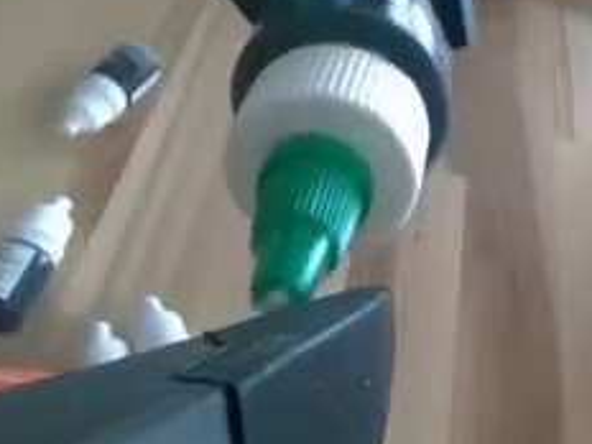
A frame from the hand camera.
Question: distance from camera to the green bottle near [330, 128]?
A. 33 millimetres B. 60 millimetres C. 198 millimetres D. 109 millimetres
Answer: D. 109 millimetres

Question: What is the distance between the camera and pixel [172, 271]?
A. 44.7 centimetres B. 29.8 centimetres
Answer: B. 29.8 centimetres

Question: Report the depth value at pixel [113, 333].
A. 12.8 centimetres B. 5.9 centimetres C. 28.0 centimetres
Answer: C. 28.0 centimetres

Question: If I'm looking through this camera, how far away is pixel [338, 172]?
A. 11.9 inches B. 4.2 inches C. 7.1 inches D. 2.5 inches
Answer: B. 4.2 inches

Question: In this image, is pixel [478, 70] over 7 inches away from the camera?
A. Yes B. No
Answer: A. Yes

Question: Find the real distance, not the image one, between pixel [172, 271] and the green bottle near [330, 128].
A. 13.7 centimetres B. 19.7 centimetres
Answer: B. 19.7 centimetres

